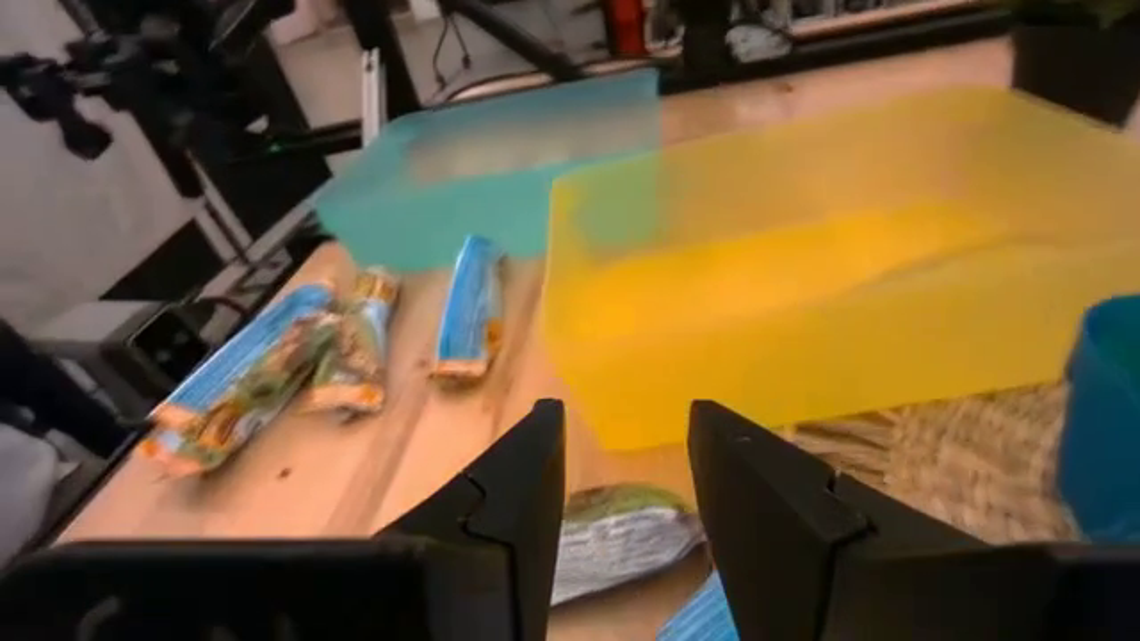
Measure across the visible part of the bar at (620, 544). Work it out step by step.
Physical size ≈ 3.4 cm
Edge pixels: (603, 486), (631, 580)
Size in the image = sqrt((631 - 603)^2 + (580 - 486)^2) = 98 px
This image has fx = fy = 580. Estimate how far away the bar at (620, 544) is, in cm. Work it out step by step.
Depth = focal length * physical size / size in the image = 580 * 3.4 / 98 = 20.1 cm
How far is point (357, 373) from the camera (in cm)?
32.9
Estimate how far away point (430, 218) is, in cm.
40.8
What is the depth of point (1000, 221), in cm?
31.6
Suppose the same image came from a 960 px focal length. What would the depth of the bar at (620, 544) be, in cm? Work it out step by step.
Depth = focal length * physical size / size in the image = 960 * 3.4 / 98 = 33.3 cm
